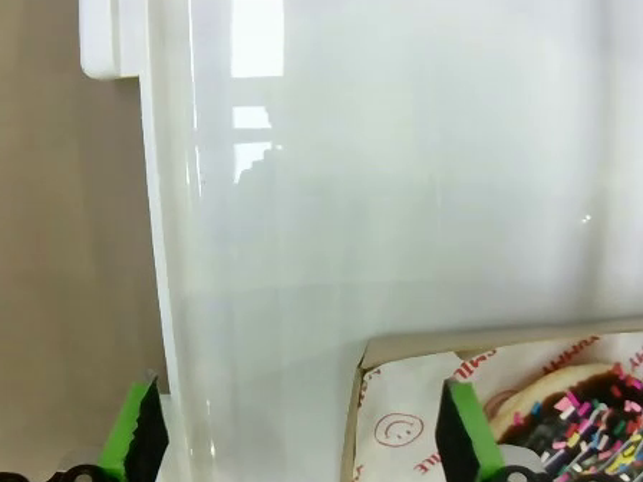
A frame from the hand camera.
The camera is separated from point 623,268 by 7 inches.
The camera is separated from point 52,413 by 7 inches.
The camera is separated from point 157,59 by 5 inches.
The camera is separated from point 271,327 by 7 inches.
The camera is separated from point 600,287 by 7 inches.
